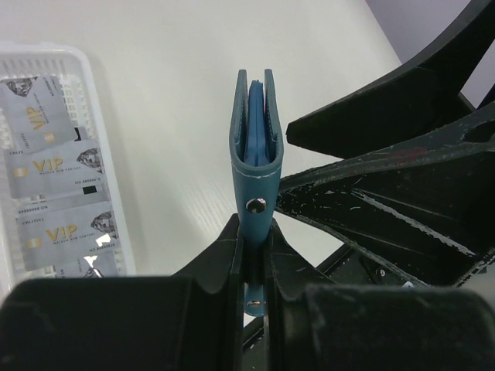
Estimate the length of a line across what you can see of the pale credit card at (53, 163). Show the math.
True size ≈ 4.8 cm
Endpoints: (52, 148), (57, 191)
Size in the image = √((57 - 52)² + (191 - 148)²) = 43 px
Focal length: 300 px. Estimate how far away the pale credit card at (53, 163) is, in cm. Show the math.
Distance = focal length × true size / size in the image = 300 × 4.8 / 43 = 33.5 cm
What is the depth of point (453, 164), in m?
0.102
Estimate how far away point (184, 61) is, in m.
0.421
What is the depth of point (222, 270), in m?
0.083
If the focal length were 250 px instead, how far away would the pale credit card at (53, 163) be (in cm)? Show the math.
Distance = focal length × true size / size in the image = 250 × 4.8 / 43 = 27.9 cm
